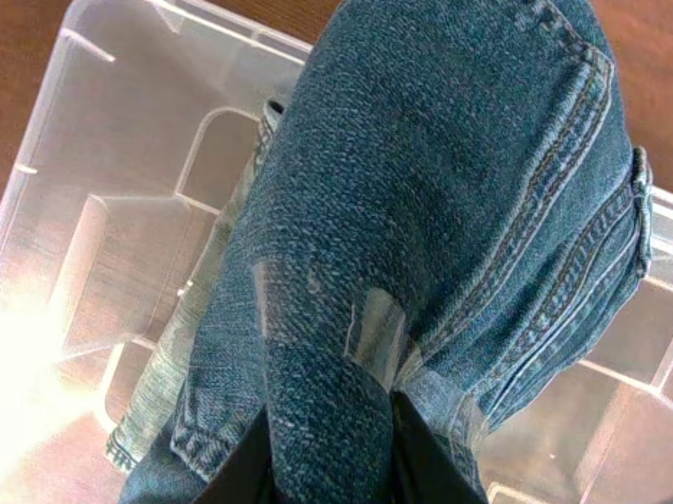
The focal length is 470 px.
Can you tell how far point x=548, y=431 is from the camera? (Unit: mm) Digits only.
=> 321
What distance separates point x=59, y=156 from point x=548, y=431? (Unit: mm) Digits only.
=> 336
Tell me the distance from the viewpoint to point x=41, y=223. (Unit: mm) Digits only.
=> 208
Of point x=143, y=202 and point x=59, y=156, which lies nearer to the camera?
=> point x=59, y=156
